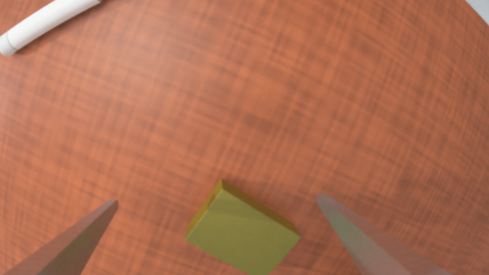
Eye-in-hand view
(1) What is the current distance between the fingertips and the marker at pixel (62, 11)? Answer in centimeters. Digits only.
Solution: 14
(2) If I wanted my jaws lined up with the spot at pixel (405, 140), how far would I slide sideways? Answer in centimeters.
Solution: right by 13
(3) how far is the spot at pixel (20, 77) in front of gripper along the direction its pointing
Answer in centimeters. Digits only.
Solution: 4
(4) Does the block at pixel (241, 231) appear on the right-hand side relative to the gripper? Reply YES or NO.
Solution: YES.
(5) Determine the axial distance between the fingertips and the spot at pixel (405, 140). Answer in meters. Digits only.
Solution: 0.04
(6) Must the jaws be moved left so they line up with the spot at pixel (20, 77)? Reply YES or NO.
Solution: YES.
